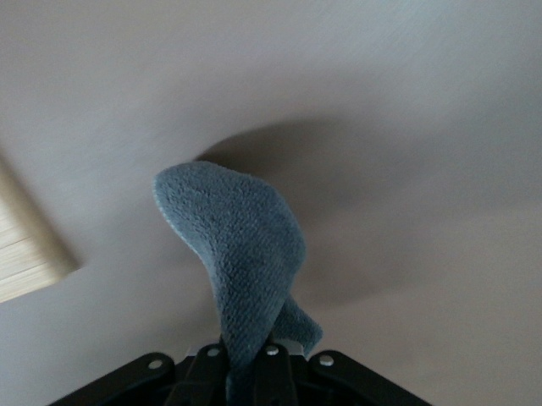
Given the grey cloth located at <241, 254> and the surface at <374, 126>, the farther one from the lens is the surface at <374, 126>.
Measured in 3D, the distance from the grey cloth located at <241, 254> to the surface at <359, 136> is 11 centimetres.
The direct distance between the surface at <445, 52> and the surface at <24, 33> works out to 24 centimetres.
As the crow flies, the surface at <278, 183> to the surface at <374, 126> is 7 centimetres.
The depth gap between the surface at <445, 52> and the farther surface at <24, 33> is 3 centimetres.
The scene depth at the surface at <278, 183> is 21 centimetres.
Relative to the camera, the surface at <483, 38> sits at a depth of 17 centimetres.
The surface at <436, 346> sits 24 centimetres from the camera.
